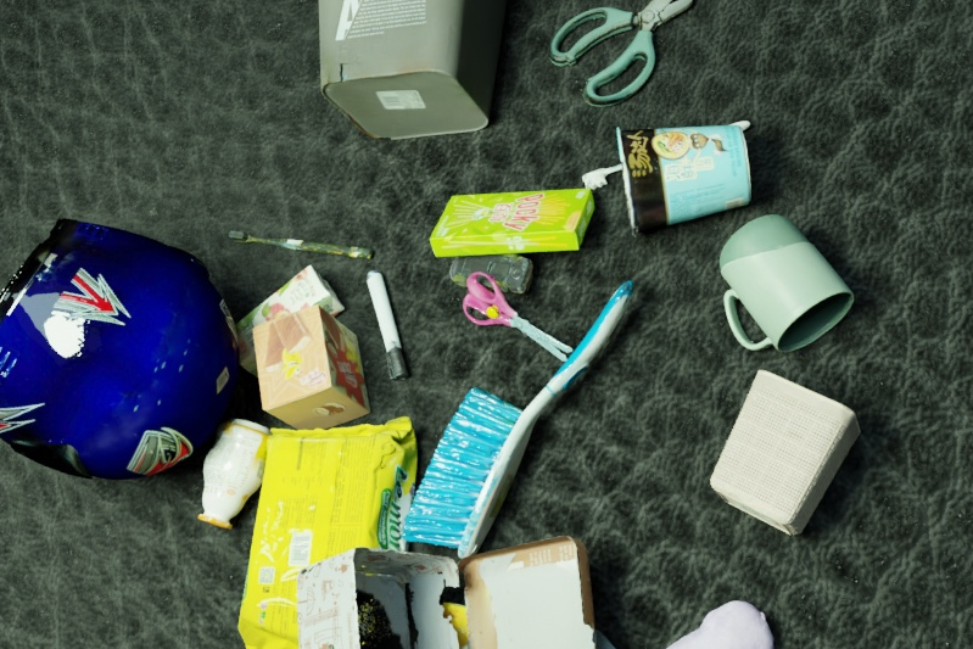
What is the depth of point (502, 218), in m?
1.139
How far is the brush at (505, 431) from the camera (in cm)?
107.4
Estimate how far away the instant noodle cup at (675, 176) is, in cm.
109.4
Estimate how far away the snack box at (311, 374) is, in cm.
114.5
